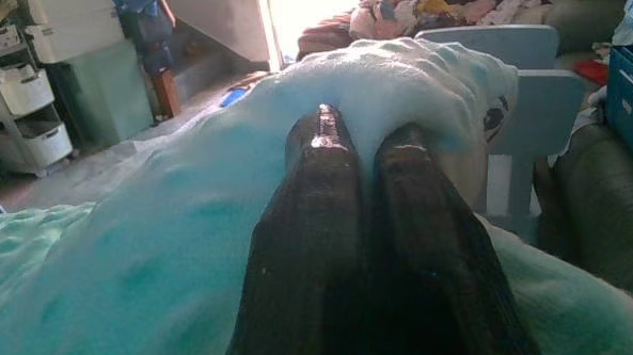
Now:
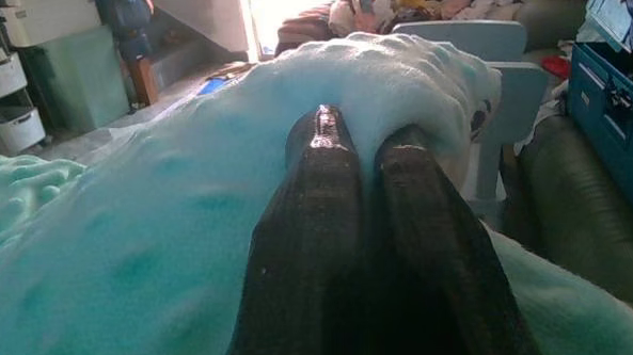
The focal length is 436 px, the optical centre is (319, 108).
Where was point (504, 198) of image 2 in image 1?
[538, 214]
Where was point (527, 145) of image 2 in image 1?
[563, 156]
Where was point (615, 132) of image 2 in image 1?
out of view
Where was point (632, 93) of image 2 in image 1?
out of view
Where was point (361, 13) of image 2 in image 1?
[382, 20]
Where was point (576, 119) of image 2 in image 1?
[617, 129]
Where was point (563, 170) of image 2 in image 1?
[604, 184]
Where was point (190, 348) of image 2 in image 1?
on the gripper
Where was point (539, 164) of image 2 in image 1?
[577, 177]
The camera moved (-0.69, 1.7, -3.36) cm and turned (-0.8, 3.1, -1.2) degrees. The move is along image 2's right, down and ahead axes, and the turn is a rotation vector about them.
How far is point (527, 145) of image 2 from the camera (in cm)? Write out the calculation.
In image 1: (563, 156)
Lens distortion: small
With the camera's turn undone = (563, 156) rotated by (0.8, -3.1, 1.2) degrees = (532, 153)
Shift in y = 153 - 145 = 8 px, too small to triangulate
Depth: about 111.4 cm
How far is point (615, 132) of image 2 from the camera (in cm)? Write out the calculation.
In image 1: out of view, so can't triangulate
Depth: about 80.0 cm
